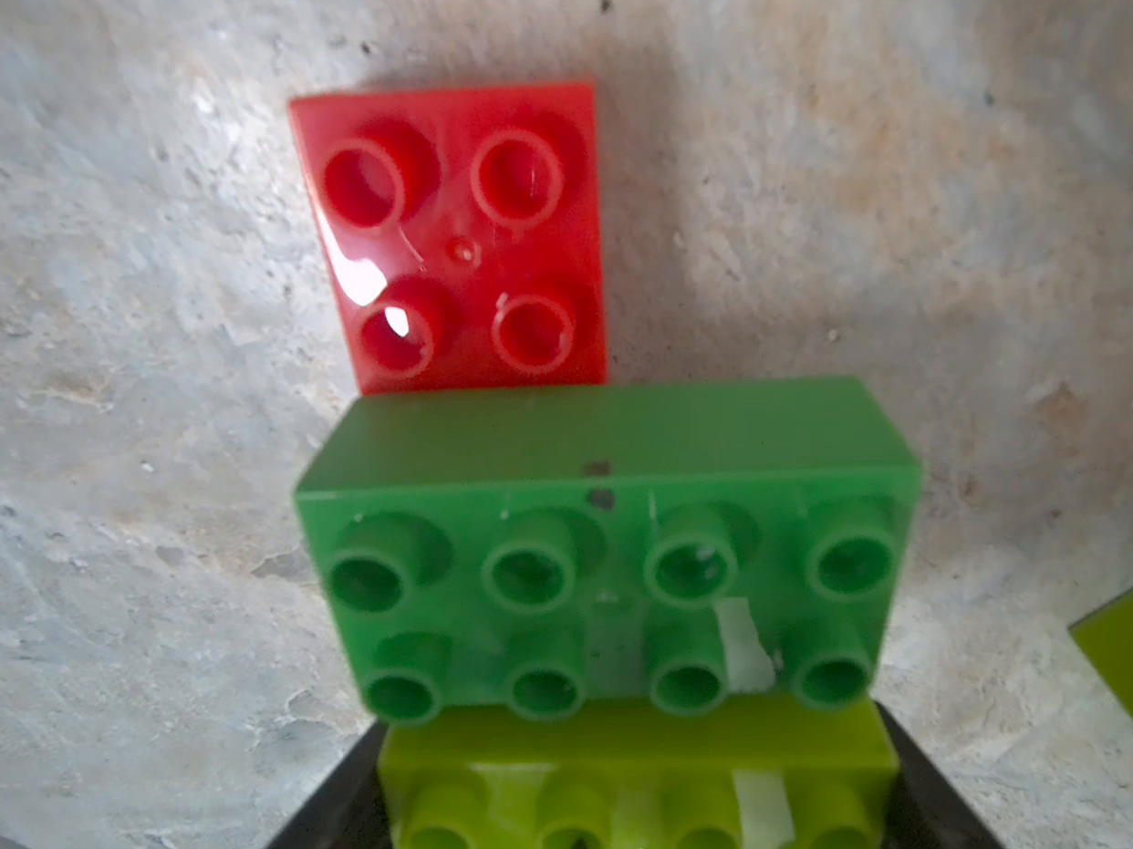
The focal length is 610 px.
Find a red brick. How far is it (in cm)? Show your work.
Pixel: (455, 236)
Opposite edges: (323, 246), (599, 232)
Apparent size = √((599 - 323)² + (246 - 232)²) = 276 px
Real size ≈ 3.2 cm
Depth = focal length · real size / apparent size = 610 · 3.2 / 276 = 7.1 cm
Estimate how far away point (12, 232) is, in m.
0.090
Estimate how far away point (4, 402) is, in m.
0.102
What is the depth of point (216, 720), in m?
0.138
